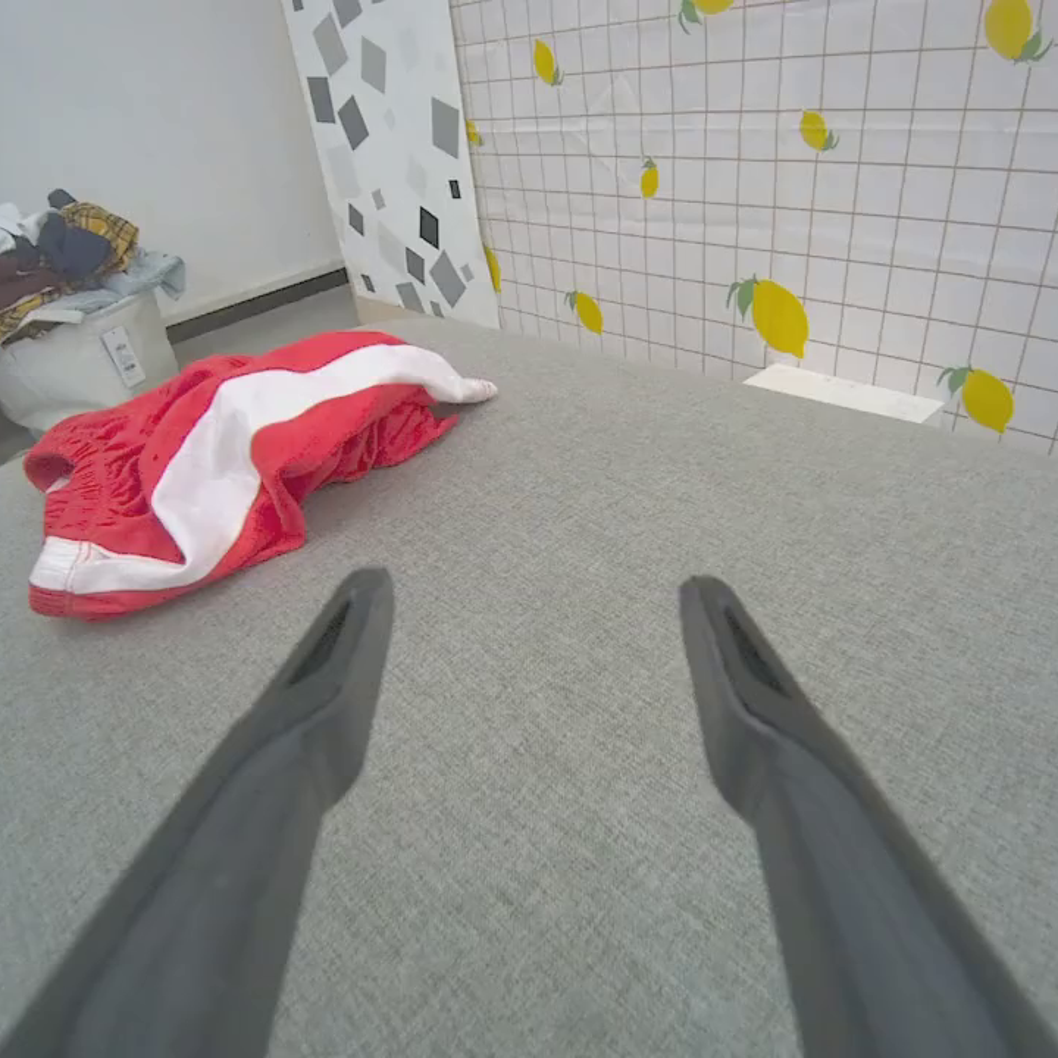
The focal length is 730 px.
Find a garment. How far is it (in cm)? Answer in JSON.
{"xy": [232, 463], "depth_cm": 27.9}
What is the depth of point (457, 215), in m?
1.18
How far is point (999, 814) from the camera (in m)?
0.17
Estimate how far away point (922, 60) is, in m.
0.62
